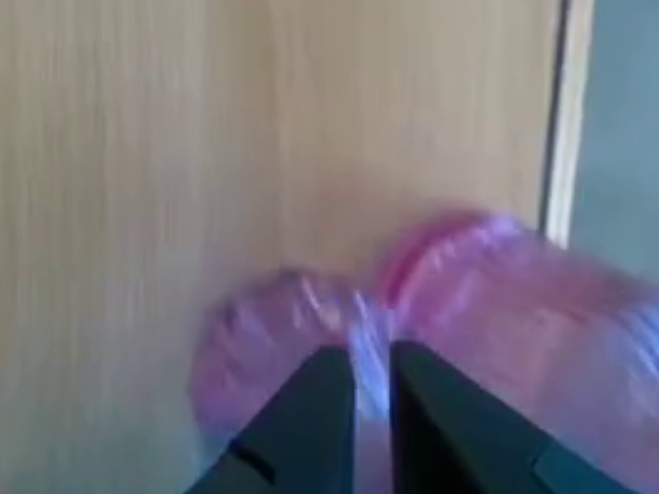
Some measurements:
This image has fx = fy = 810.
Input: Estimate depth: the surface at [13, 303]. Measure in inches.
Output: 8.4 inches
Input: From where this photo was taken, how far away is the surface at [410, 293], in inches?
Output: 9.2 inches
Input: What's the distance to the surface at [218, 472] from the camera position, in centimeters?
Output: 7.0 centimeters
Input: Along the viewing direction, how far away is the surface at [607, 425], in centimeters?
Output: 18.1 centimeters
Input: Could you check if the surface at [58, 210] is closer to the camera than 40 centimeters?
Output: yes
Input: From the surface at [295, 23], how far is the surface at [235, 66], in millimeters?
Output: 21 millimeters
